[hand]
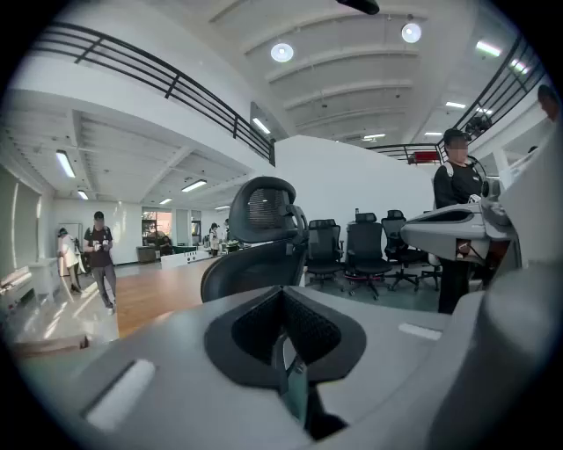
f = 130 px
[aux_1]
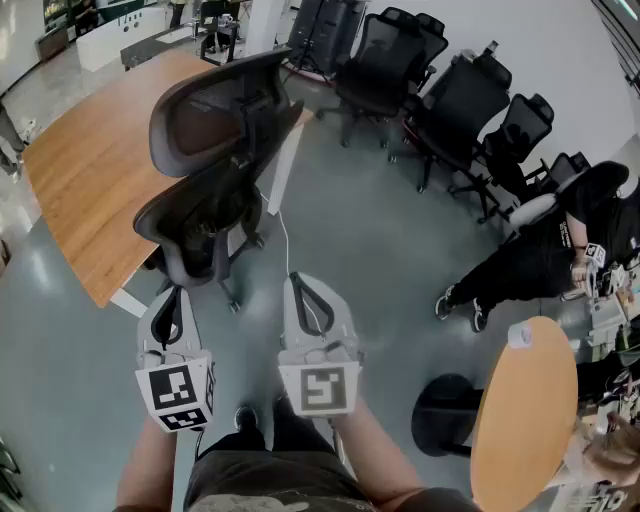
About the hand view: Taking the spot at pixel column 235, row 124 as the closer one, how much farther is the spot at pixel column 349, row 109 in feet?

6.5

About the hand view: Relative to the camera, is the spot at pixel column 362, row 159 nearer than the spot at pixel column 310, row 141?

yes

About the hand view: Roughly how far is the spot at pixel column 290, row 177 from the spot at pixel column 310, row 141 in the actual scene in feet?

3.6

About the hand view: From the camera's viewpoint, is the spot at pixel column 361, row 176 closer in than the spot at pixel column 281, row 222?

no

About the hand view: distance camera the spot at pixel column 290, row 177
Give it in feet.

10.7

